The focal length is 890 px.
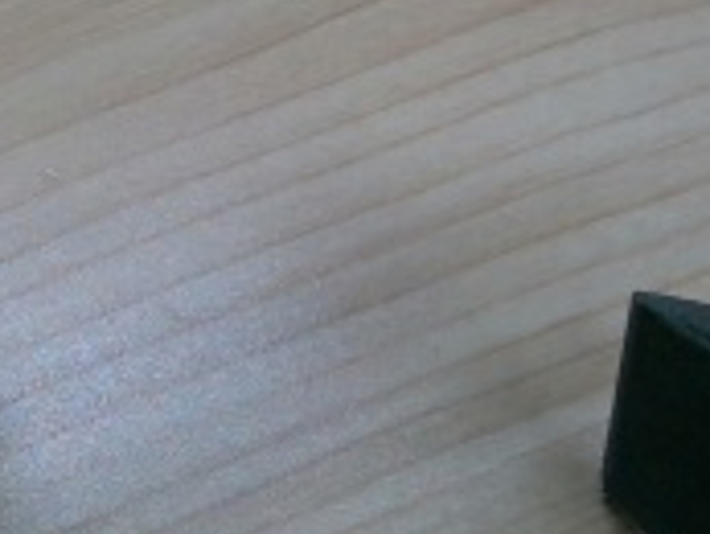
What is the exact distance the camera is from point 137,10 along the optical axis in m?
0.14

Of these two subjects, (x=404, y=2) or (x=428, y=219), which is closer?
(x=428, y=219)

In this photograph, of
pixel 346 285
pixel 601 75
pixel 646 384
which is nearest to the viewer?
pixel 646 384

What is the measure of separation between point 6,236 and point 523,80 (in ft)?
0.26

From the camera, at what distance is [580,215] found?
128 mm

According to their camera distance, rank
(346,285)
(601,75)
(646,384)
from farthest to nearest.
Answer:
(601,75) > (346,285) > (646,384)

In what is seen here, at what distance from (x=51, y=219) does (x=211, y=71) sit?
0.112 feet

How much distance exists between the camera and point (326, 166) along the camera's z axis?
125 mm

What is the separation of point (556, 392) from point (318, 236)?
0.04 metres

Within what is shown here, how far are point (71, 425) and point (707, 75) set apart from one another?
107mm

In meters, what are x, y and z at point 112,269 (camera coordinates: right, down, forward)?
(-0.031, 0.000, 0.111)

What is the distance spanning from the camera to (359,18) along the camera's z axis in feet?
0.46

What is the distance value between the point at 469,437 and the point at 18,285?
0.192 feet

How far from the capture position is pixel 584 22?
0.15 metres

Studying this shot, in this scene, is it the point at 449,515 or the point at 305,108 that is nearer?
the point at 449,515

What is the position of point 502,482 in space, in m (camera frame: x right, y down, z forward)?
(0.016, 0.025, 0.107)

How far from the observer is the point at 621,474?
0.346 feet

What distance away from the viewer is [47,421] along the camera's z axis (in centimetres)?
10.0

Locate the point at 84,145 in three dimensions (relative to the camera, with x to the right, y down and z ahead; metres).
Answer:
(-0.038, -0.017, 0.120)

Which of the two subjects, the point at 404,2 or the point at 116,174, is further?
the point at 404,2

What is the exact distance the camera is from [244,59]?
0.13m

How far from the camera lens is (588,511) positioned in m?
0.11
